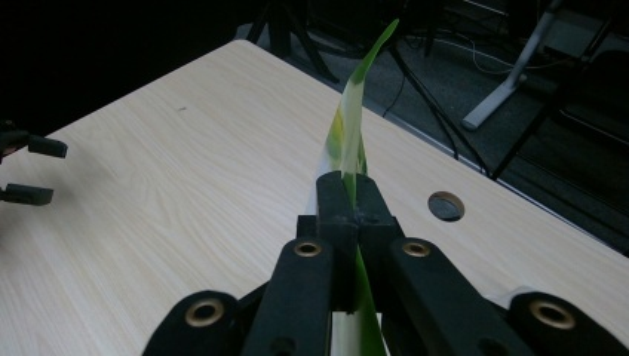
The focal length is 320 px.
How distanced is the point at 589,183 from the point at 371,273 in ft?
4.958

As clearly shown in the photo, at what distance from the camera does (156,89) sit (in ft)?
1.956

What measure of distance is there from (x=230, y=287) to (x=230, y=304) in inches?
13.53

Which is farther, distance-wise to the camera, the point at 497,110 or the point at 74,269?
the point at 497,110

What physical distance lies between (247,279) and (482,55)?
71.57 inches

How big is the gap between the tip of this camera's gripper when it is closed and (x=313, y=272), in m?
0.049

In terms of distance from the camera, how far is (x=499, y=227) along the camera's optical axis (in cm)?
41.8

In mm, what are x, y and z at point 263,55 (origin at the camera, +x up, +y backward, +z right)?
(252, -657, -102)

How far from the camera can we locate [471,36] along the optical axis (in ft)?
5.923

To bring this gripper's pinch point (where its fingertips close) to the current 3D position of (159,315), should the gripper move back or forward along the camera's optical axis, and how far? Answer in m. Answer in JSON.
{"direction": "forward", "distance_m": 0.247}

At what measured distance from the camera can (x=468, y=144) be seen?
1.310 m

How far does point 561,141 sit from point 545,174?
0.702ft

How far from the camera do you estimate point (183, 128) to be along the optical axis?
1.751 feet

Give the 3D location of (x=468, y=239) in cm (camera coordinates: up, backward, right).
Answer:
(-7.7, -40.9, 19.8)

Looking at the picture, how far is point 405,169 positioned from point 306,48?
1.228 metres

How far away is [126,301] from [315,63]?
140.1 cm

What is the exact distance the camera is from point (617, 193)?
3.823 feet

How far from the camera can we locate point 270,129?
1.737 ft

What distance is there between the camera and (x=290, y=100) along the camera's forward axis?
573 millimetres

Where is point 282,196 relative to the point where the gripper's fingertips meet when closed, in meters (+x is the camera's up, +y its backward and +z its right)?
(-0.016, -0.339, -0.052)

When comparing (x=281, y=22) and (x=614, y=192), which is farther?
(x=281, y=22)

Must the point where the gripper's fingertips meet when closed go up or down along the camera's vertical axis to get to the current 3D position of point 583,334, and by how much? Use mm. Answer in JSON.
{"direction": "down", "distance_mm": 17}

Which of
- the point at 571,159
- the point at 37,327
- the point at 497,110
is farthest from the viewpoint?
the point at 497,110

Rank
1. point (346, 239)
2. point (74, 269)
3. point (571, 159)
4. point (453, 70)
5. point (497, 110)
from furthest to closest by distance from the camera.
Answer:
point (453, 70) → point (497, 110) → point (571, 159) → point (74, 269) → point (346, 239)

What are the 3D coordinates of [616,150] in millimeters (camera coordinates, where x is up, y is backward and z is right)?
(75, -845, 801)

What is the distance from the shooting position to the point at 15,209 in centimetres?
44.4

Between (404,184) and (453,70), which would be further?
(453,70)
